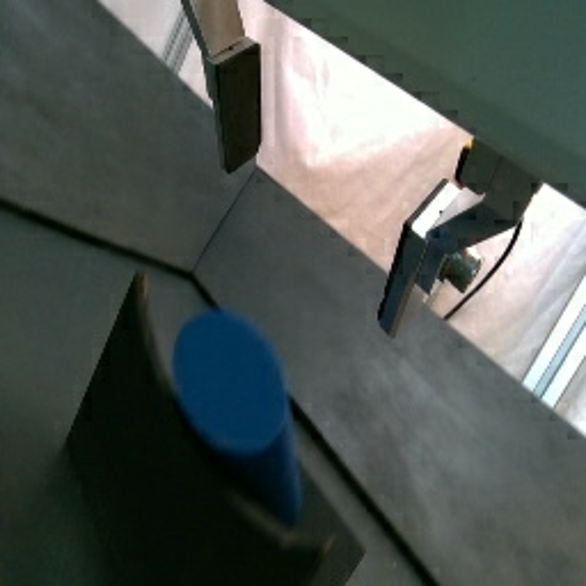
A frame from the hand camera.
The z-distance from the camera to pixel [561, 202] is 474mm.
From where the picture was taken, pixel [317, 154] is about 630mm away.
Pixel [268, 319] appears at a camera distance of 427mm.
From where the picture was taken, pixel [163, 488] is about 137mm away.
